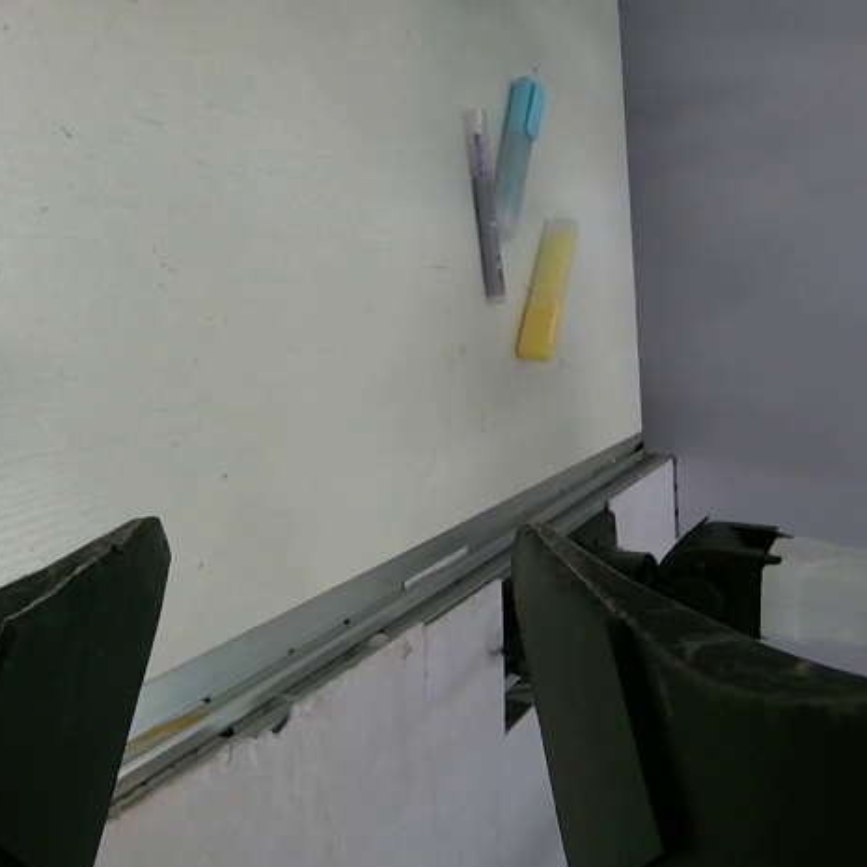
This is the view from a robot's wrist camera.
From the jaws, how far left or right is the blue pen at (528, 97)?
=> 11.4 cm right
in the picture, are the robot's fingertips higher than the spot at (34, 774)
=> yes
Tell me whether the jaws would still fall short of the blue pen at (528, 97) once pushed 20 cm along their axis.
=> yes
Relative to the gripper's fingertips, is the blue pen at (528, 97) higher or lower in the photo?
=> higher
